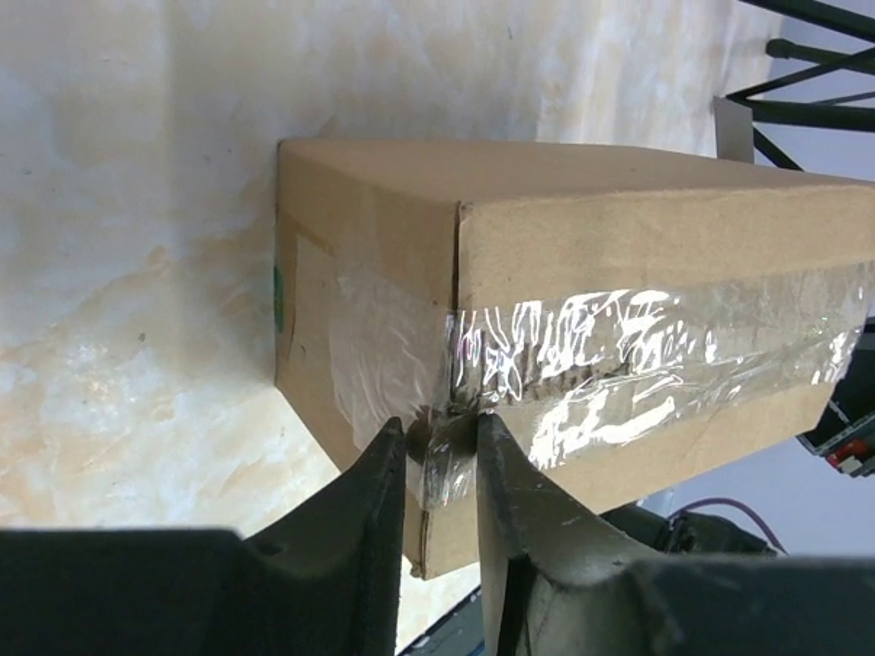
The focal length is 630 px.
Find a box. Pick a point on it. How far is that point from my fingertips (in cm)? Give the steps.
Where the fingertips would meet: pixel (442, 430), depth ≈ 14.9 cm
Box: pixel (605, 290), depth ≈ 15.3 cm
Ahead = object depth − fingertip depth = 15.3 − 14.9 = 0.4 cm
Right of the fingertips ≈ 4.0 cm
Down from the fingertips ≈ -3.3 cm
Straight-line distance = √(ahead² + right² + down²) = √(0.4² + 4.0² + (-3.3)²) = 5.2 cm
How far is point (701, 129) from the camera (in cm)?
55.8
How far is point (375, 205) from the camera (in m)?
0.153
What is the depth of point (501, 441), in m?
0.125
